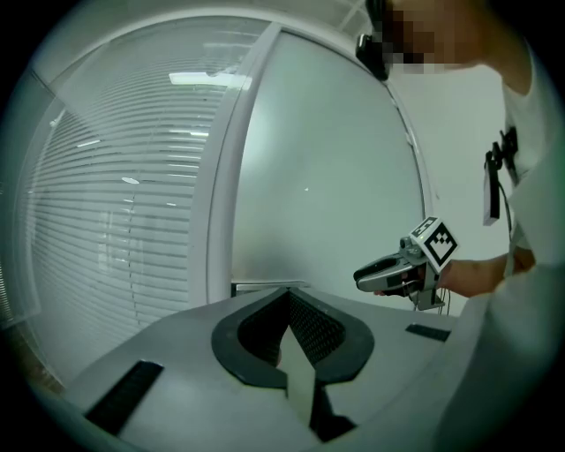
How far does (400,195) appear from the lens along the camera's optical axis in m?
0.422

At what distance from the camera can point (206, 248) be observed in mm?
219

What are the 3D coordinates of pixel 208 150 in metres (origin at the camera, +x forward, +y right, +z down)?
(0.224, -0.149, -0.148)

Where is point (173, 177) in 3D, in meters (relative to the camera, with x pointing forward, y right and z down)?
(0.205, -0.212, -0.092)

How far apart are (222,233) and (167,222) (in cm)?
11.0

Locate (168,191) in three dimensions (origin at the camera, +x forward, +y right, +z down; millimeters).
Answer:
(202, -219, -64)

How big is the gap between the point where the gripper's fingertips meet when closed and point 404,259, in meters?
0.236

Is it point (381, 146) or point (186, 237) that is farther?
point (381, 146)

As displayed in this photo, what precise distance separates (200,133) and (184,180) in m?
0.108

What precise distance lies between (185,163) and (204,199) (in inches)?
3.38

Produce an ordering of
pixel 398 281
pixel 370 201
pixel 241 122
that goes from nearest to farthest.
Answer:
pixel 398 281 < pixel 241 122 < pixel 370 201

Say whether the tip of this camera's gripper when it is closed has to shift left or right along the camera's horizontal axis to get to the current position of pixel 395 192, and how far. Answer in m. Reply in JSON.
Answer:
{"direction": "right", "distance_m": 0.420}

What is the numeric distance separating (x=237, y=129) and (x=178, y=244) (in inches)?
10.20

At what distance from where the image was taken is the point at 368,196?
381mm

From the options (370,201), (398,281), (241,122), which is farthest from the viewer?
(370,201)

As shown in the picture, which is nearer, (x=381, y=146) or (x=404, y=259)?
(x=404, y=259)

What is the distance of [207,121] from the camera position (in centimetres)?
22.3

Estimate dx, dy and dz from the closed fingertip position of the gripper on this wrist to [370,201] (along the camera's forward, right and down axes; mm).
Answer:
(269, 268, -127)

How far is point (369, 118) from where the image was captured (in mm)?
410

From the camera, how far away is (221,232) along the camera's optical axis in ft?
0.744

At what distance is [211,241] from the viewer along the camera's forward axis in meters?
0.221

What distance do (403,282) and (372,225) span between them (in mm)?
240

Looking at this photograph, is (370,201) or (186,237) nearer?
(186,237)

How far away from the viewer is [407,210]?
43.3cm

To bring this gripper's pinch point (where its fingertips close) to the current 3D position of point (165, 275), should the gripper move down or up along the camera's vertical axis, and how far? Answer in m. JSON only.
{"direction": "down", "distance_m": 0.044}

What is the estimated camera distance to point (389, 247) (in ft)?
1.280

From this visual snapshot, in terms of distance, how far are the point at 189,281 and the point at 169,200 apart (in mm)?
156
